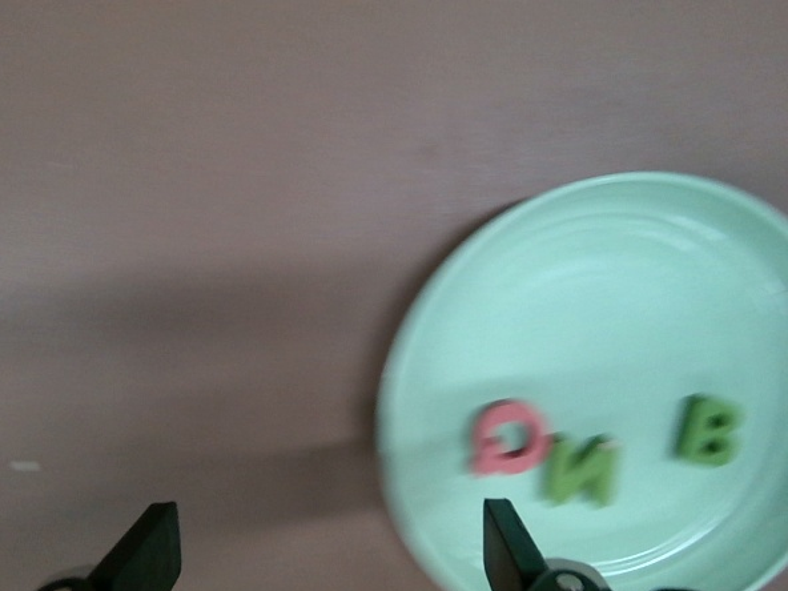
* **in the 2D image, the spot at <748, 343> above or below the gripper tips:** above
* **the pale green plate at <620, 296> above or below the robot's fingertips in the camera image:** above
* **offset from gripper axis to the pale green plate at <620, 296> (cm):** right by 12; up by 6
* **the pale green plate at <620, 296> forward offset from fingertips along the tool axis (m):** 0.06
